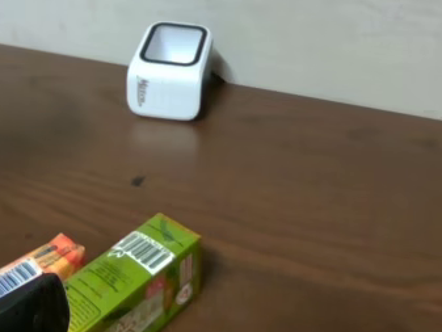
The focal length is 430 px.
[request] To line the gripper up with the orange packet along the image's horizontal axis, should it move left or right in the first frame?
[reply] left
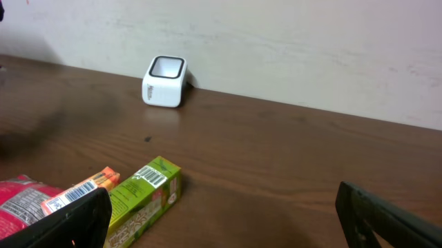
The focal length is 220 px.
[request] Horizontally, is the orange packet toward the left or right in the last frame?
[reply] left
